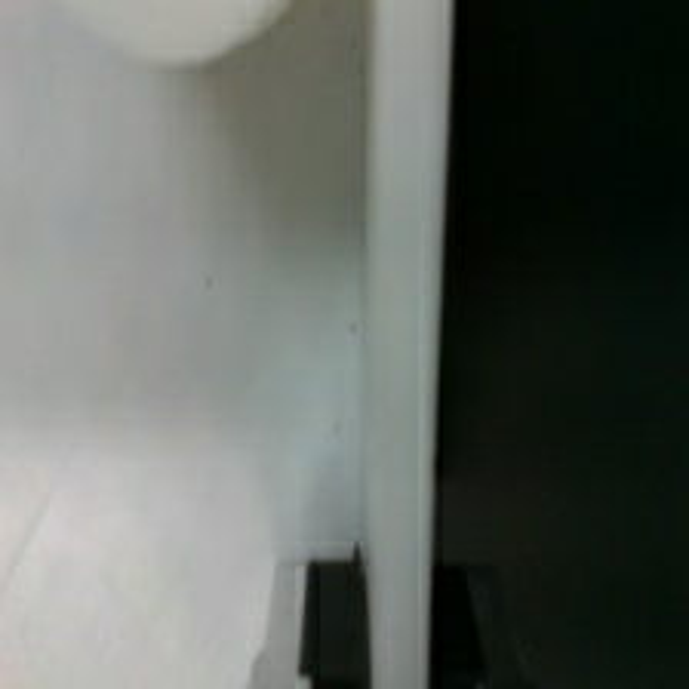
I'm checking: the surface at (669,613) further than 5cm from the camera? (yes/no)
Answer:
Yes.
